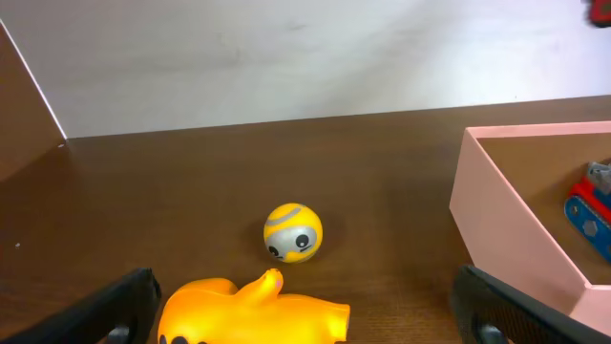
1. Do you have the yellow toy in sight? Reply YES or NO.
YES
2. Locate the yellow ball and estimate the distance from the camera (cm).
(x=293, y=232), 29.4cm
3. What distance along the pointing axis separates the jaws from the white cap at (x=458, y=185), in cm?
I don't see a white cap.
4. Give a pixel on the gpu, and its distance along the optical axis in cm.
No gpu in view, so I can't say.
